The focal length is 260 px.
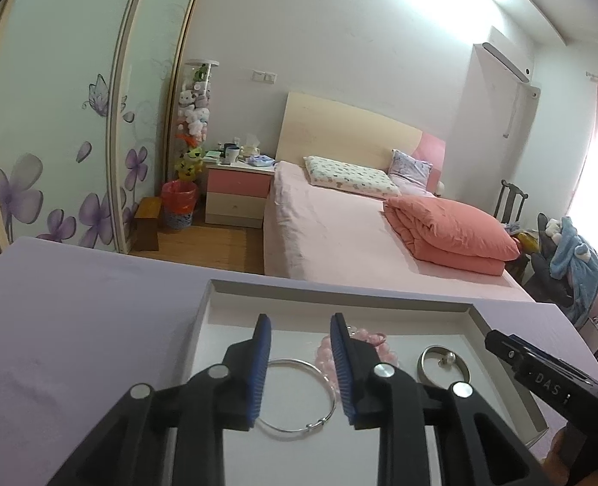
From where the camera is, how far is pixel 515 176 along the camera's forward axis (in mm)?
2207

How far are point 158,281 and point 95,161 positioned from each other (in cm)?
110.4

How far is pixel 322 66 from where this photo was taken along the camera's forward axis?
1.688 m

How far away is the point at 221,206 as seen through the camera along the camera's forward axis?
180.1 cm

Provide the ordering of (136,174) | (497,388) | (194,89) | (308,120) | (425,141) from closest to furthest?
(497,388) < (136,174) < (194,89) < (308,120) < (425,141)

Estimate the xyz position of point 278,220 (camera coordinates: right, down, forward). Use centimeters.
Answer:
(-10.2, -11.3, 129.1)

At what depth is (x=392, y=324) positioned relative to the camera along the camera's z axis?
0.882 feet

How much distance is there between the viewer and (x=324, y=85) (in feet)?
5.805

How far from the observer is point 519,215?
200.6 cm

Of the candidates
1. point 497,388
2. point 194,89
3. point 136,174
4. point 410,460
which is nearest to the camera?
point 410,460

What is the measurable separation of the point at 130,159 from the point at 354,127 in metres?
1.597

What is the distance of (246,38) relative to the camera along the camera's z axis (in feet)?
4.929

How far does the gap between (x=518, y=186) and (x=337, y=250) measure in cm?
266.5

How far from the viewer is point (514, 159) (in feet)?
7.169

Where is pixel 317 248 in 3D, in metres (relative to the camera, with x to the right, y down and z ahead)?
(0.070, 0.020, 1.016)

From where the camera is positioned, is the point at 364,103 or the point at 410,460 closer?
the point at 410,460

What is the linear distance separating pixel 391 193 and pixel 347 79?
3.214 ft

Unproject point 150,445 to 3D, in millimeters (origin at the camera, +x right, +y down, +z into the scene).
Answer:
(-40, 54, 46)

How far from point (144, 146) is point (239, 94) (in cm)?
80.2

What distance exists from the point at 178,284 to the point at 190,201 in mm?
1560

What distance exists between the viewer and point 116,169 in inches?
42.24

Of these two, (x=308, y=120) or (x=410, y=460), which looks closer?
(x=410, y=460)

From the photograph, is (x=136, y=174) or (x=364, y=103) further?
(x=364, y=103)
